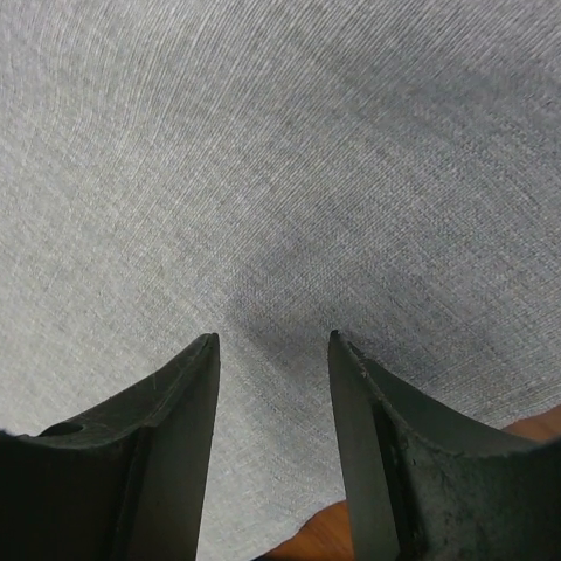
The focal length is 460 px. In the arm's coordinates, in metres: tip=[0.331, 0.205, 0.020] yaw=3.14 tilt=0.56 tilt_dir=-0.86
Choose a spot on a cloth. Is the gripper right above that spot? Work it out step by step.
Cloth: pixel (131, 178)
Where the gripper would land: (284, 327)
Error right in the picture ≈ -0.055 m
Error up in the picture ≈ 0.047 m
Picture right, in the arm's axes = (cos(yaw), sin(yaw)) = (cos(3.14), sin(3.14)) = (-1.000, 0.002)
Picture up, in the arm's axes = (-sin(yaw), cos(yaw)) = (-0.002, -1.000)
Move = error right * picture right + error up * picture up = -0.055 * (-1.000, 0.002) + 0.047 * (-0.002, -1.000) = (0.055, -0.047) m
Target = tip + move = (0.331, 0.205) + (0.055, -0.047) = (0.386, 0.158) m
Length of the move = sqrt(0.055^2 + (-0.047)^2) = 0.072 m
Lined up (within 0.02 m)? 0.072 >= 0.02, so no
